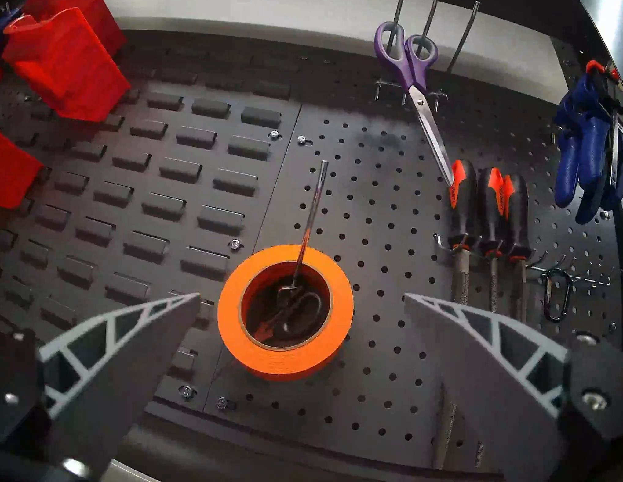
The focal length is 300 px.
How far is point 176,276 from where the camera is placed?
1.018ft

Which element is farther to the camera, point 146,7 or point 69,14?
point 146,7

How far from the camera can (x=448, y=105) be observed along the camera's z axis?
15.34 inches

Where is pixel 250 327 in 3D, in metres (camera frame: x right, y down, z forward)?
(-0.053, 0.077, 0.262)

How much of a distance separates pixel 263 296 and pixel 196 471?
0.19m

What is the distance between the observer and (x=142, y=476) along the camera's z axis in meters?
0.22

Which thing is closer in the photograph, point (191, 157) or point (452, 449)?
point (452, 449)

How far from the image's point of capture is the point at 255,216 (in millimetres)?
334

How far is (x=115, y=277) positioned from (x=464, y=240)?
36.8cm

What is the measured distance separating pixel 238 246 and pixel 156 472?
0.795 feet

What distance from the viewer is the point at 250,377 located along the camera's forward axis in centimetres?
28.1

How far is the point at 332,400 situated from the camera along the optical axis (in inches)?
10.85

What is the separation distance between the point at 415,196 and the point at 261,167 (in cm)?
18.7

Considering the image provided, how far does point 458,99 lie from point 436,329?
0.42 meters

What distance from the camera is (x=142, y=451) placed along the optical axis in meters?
0.26

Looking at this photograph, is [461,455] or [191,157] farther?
[191,157]

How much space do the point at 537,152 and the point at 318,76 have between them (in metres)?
0.33

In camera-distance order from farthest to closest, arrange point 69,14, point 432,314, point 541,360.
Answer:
point 69,14 > point 432,314 > point 541,360

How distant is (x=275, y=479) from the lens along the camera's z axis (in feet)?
0.86

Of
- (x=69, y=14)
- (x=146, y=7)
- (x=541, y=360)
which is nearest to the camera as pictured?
(x=541, y=360)

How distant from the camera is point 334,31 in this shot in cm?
59.4

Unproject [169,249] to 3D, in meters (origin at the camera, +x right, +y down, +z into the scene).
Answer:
(-0.157, 0.011, 0.320)

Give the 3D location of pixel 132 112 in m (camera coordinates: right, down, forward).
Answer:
(-0.256, -0.181, 0.382)
